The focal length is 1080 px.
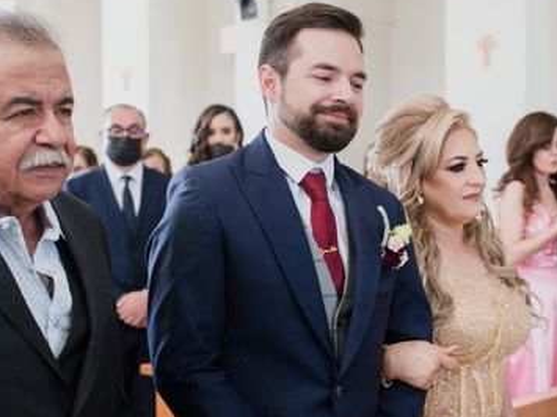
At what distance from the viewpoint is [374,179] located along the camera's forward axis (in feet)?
9.71

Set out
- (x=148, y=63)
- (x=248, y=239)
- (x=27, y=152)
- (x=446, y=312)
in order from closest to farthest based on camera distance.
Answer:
(x=27, y=152) → (x=248, y=239) → (x=446, y=312) → (x=148, y=63)

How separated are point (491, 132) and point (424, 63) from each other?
2.95m

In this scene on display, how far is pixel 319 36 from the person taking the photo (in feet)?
7.46

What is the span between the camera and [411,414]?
2353 millimetres

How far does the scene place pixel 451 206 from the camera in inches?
110

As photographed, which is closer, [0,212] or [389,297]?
[0,212]

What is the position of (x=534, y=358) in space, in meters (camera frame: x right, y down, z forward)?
(1.17, 0.69, 4.89)

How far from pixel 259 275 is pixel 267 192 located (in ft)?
0.61

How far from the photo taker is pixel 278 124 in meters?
2.32

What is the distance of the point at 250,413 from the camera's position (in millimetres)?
2097

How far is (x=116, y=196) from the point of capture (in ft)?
16.1

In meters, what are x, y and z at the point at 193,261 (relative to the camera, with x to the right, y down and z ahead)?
(-0.17, 0.10, 2.13)

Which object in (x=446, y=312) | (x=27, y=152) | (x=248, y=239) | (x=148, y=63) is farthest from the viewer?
(x=148, y=63)

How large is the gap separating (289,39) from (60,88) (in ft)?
2.07

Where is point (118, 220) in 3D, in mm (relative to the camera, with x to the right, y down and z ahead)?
(-709, 53, 4806)

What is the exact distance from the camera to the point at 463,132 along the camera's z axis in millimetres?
2832

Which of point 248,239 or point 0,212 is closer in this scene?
point 0,212

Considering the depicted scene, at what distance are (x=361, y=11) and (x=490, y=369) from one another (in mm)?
8852

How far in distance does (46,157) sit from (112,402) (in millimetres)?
449

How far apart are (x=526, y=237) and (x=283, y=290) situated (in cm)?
313

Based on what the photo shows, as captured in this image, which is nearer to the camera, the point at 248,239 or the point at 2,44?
the point at 2,44

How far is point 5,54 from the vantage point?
1.76m
